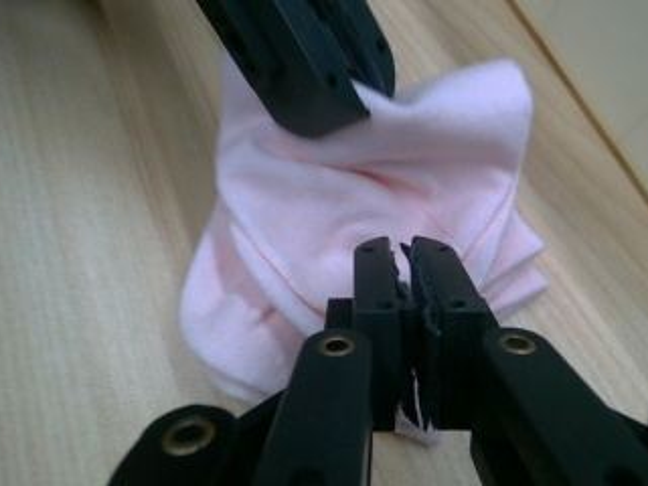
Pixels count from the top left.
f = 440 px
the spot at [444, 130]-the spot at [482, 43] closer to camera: the spot at [444, 130]
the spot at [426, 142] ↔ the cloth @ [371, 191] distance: 1.9 centimetres
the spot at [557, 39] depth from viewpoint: 16.5 centimetres
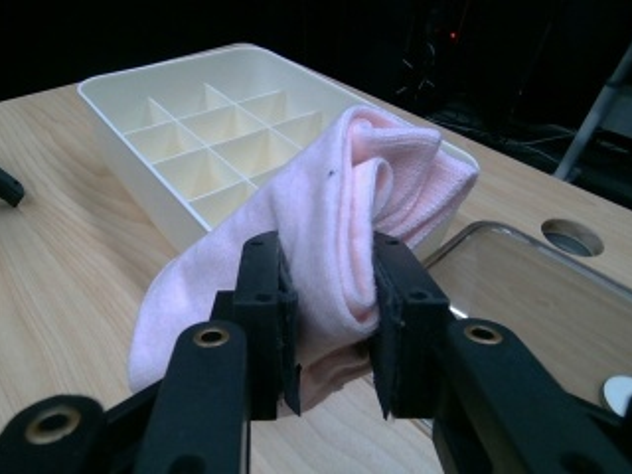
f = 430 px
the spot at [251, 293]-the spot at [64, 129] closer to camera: the spot at [251, 293]
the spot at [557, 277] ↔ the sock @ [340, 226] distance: 32.1 centimetres
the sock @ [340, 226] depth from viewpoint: 8.4 centimetres
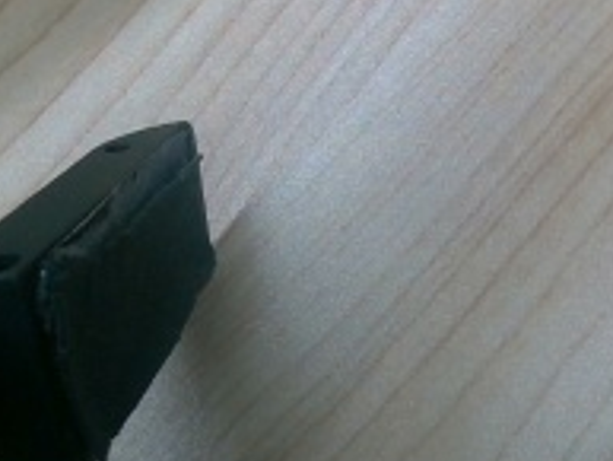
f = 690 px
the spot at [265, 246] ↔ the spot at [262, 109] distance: 2.3 centimetres
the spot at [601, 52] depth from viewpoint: 10.4 centimetres
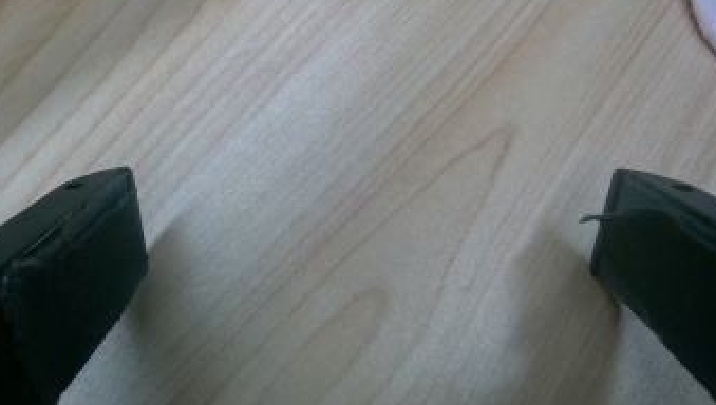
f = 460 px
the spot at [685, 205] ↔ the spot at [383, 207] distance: 5.3 centimetres
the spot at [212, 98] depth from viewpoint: 10.8 centimetres
